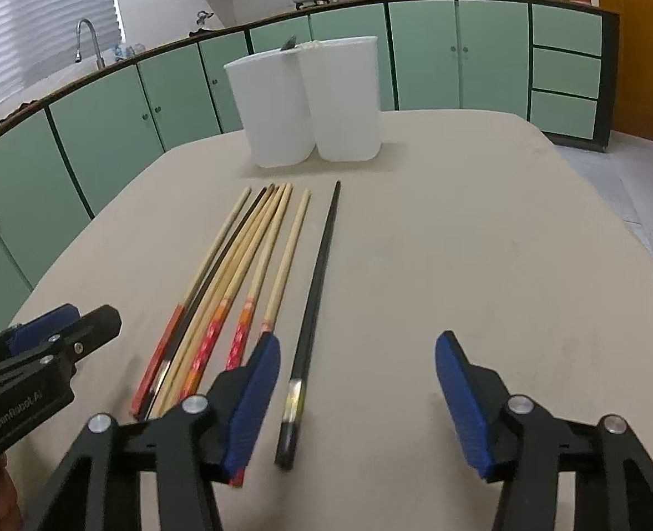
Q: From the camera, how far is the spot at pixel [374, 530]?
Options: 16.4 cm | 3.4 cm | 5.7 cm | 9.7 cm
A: 9.7 cm
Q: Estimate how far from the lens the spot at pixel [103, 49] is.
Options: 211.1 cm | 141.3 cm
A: 141.3 cm
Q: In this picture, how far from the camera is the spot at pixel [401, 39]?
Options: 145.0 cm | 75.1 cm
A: 145.0 cm
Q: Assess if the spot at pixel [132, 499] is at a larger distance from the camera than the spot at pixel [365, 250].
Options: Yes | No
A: No
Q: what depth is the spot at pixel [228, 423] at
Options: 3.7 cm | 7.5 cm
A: 7.5 cm
